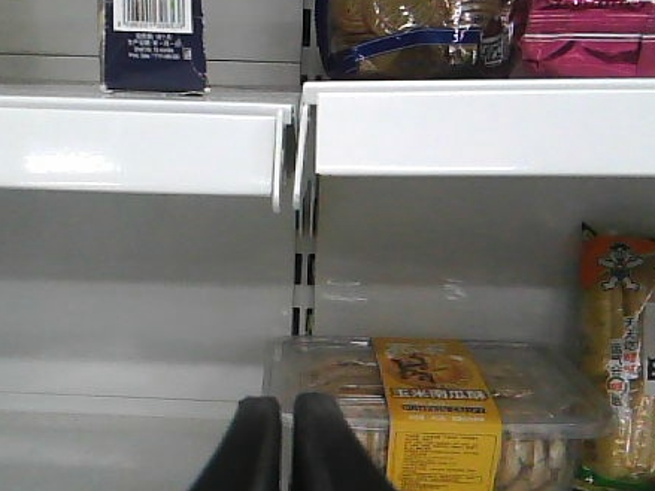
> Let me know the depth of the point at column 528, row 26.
33.3 centimetres
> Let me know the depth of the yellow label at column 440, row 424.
48.2 centimetres
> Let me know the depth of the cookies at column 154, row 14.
29.6 centimetres
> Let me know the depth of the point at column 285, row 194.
27.4 centimetres
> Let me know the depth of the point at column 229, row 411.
65.3 centimetres
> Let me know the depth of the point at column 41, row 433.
61.7 centimetres
